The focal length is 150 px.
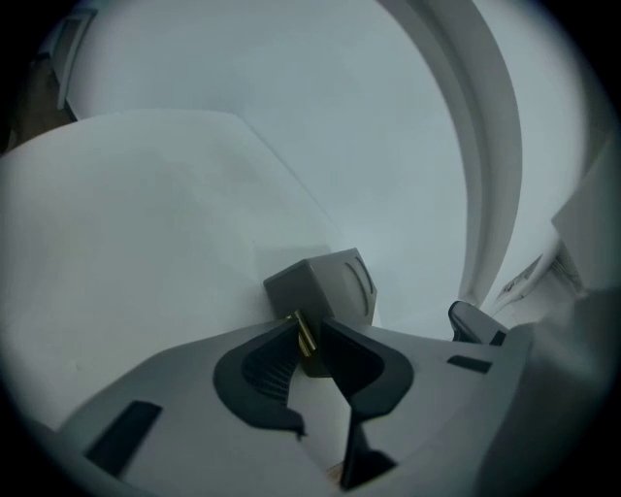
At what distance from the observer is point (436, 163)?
371mm

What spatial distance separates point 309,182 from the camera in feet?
1.489

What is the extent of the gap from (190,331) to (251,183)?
9.18 inches

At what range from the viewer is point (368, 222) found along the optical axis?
540 mm

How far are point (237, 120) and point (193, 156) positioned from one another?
273mm

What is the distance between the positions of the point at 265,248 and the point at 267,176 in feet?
0.618

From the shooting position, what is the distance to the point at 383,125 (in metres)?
0.327

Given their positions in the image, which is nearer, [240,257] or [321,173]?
[240,257]

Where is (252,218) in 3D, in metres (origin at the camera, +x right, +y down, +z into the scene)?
(-0.082, -0.041, 0.200)

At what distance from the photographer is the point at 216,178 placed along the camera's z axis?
173 millimetres

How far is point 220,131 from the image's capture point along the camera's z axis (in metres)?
0.222

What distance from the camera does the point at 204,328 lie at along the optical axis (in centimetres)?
9.2

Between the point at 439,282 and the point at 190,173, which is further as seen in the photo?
the point at 439,282

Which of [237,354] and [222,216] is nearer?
[237,354]

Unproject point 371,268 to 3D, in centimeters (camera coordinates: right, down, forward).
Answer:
(30.8, 10.7, 70.6)

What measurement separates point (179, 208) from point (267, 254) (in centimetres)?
11.6

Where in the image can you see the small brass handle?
[303, 333]

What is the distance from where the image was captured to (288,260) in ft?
0.742
